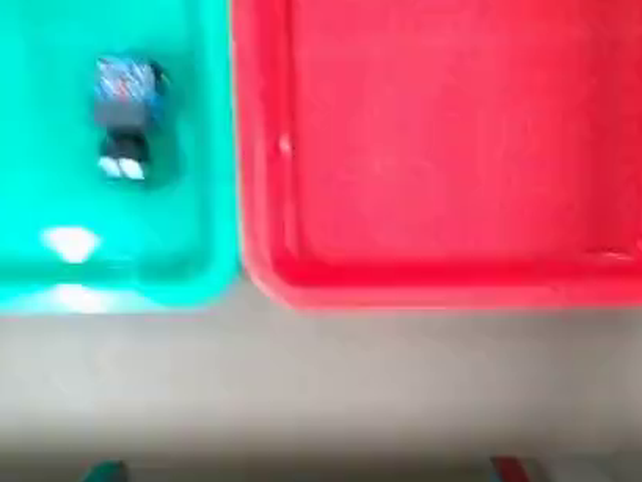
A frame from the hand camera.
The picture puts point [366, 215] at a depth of 15 inches.
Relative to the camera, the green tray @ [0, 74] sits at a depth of 15 inches.
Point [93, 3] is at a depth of 15 inches.
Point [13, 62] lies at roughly 15 inches from the camera.
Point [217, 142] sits 14 inches from the camera.
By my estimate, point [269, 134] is 14 inches from the camera.
